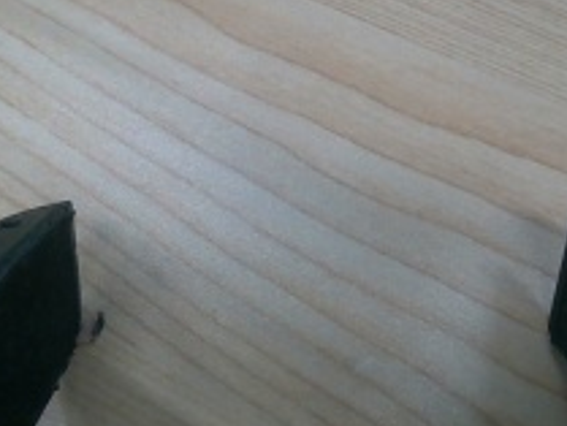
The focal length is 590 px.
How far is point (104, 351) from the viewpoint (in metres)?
0.10

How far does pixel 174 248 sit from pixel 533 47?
0.299 ft

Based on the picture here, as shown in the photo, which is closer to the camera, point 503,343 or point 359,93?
point 503,343

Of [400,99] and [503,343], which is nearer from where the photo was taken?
[503,343]

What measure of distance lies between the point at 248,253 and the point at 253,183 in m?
0.01

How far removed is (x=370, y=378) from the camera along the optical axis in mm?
99

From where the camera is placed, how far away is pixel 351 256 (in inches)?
4.29

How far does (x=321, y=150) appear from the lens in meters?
0.12

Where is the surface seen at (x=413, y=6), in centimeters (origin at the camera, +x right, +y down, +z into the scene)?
(3.0, -4.8, 13.9)

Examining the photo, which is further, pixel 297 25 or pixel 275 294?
pixel 297 25

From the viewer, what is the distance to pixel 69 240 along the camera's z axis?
0.09 m

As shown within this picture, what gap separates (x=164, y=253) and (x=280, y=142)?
0.108ft

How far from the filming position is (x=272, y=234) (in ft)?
0.36

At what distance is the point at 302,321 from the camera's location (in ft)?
0.34

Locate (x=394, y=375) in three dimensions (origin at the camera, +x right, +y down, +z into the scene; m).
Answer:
(0.018, 0.027, 0.099)

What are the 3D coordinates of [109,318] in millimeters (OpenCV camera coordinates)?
(-30, 19, 102)

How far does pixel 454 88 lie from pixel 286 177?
43 millimetres

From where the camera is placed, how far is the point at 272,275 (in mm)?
107

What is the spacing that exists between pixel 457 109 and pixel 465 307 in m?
0.04

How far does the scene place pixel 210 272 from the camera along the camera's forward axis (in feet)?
0.35
